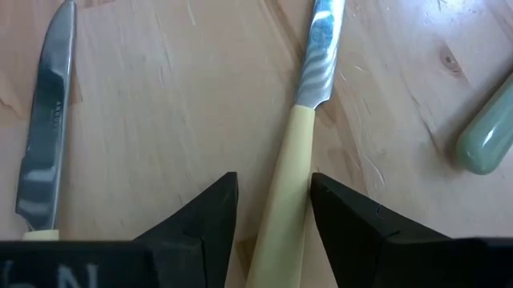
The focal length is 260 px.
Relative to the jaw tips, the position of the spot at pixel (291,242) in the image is lower.
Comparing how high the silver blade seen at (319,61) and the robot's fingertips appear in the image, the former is higher.
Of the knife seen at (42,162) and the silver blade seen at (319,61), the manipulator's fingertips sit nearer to the silver blade.
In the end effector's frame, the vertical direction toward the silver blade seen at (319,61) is up.
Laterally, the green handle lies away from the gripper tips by 8.0 centimetres right.
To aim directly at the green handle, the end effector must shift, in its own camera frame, up.
